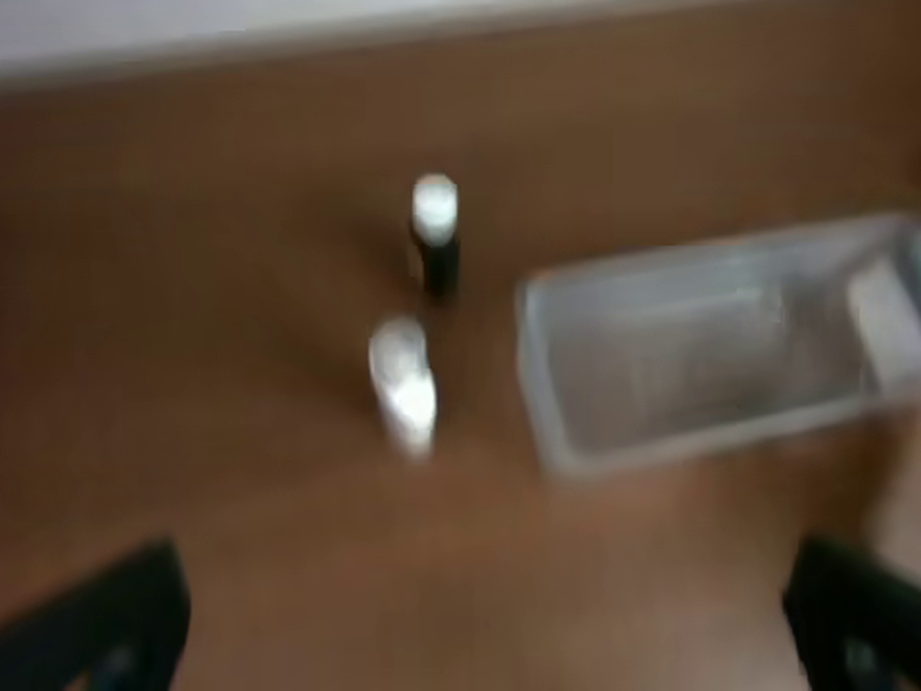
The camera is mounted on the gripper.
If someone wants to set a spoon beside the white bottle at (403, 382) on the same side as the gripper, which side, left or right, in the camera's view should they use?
right
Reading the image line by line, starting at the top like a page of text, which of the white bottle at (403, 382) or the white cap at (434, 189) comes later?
the white bottle
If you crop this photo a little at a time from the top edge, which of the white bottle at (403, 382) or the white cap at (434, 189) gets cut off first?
the white cap
